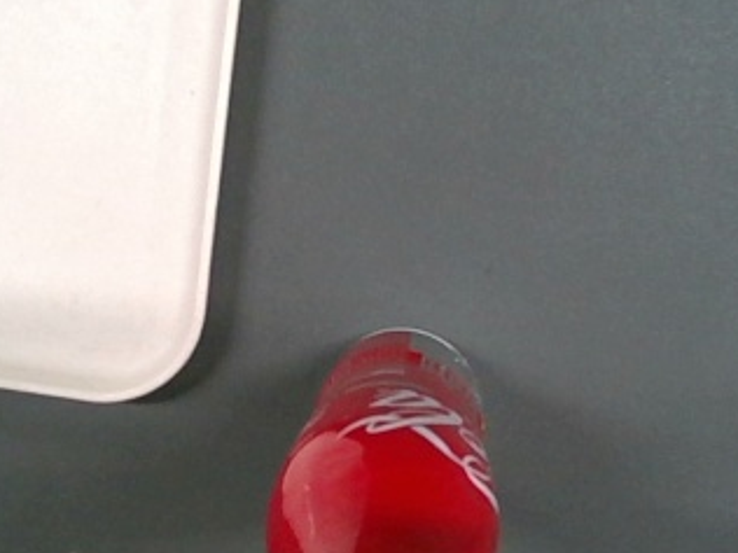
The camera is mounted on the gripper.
Measure how far the spot at (155, 449) and the coke bottle at pixel (379, 488) are from each other.
A) 24.4 centimeters
B) 9.5 centimeters
C) 15.2 centimeters
D) 39.0 centimeters
Answer:
C
Camera-to-spot at (526, 75) range?
A) 28.9 centimeters
B) 63.5 centimeters
C) 139.7 centimeters
Answer:
A
How far from the camera would you say the spot at (533, 248) is?
A) 64.4 centimeters
B) 29.6 centimeters
Answer:
B
Say the depth of the coke bottle at pixel (379, 488).
A) 17.8 centimeters
B) 10.0 centimeters
C) 5.7 centimeters
Answer:
A
Give me the range from the camera to the spot at (82, 353).
A) 62.6 centimeters
B) 30.5 centimeters
C) 14.9 centimeters
Answer:
B
Depth estimate for the spot at (155, 449), please.
A) 17.1 centimeters
B) 30.9 centimeters
Answer:
B
Estimate how far the spot at (82, 353) lies from the spot at (526, 75) in the physical scene.
A) 3.4 centimeters
B) 10.1 centimeters
C) 17.3 centimeters
D) 5.9 centimeters
Answer:
C
Find the depth of the spot at (230, 432).
A) 65.0 centimeters
B) 44.7 centimeters
C) 30.8 centimeters
Answer:
C
